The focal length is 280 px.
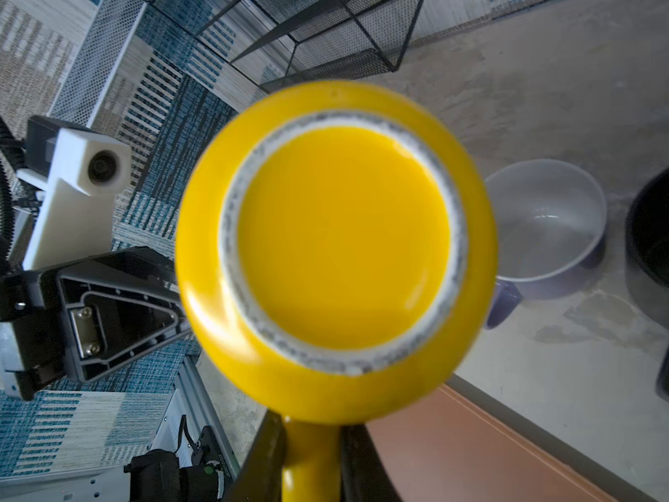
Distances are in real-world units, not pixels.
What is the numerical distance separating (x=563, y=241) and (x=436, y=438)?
0.206 metres

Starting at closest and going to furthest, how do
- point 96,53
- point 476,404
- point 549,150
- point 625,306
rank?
point 625,306
point 476,404
point 549,150
point 96,53

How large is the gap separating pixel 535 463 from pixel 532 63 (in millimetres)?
373

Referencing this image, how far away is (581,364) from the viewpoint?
237 mm

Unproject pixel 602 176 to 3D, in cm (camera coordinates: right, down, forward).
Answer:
(23.1, -6.1, 26.5)

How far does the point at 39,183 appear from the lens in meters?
0.148

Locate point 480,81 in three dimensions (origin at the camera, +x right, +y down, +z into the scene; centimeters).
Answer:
(18.4, -20.2, 37.4)

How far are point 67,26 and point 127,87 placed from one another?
10.8cm

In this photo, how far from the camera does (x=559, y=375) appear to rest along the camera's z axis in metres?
0.244

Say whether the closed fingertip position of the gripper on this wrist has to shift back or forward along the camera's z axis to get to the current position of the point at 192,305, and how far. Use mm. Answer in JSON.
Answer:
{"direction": "back", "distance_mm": 33}

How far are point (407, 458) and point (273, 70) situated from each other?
0.758 m

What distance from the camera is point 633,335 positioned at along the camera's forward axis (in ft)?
0.738

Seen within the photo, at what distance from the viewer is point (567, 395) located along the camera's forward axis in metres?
0.237

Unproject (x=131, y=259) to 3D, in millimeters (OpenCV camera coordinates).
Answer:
(-140, 5, 183)

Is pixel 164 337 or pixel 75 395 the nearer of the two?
pixel 164 337

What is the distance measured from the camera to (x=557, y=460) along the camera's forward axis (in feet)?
0.725

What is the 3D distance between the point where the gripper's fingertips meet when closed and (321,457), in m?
0.030

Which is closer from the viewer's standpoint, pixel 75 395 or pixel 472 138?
pixel 472 138

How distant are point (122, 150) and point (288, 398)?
18.9 cm

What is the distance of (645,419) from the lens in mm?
210

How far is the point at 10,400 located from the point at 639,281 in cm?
90.9

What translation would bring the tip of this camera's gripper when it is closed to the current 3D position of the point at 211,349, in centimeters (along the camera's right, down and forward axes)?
(-1.9, -2.8, -3.1)

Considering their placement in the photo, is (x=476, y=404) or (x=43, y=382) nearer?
(x=43, y=382)

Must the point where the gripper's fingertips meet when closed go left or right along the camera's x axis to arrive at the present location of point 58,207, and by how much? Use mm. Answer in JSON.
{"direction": "left", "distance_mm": 153}

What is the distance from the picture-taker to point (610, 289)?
0.240 meters

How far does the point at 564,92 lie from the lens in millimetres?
306

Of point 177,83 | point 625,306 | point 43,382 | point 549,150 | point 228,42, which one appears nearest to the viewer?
point 43,382
